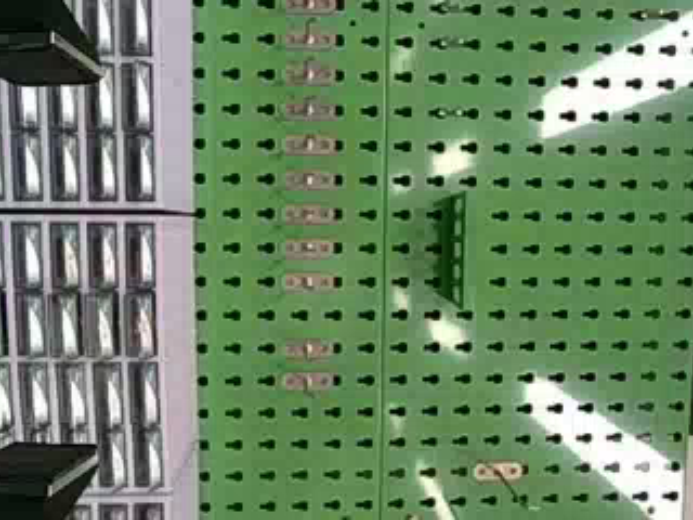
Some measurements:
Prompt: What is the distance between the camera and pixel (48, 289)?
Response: 50.9 centimeters.

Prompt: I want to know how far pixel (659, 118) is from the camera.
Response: 72.0 centimeters.

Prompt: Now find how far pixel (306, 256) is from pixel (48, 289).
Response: 32.9 centimeters.

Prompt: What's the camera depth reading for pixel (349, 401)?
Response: 70.6 centimeters.

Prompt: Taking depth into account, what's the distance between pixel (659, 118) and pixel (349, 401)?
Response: 63.6 centimeters.

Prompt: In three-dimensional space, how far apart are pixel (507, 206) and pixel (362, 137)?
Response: 23.9 centimeters.

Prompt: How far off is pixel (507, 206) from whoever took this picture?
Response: 70.6 centimeters.

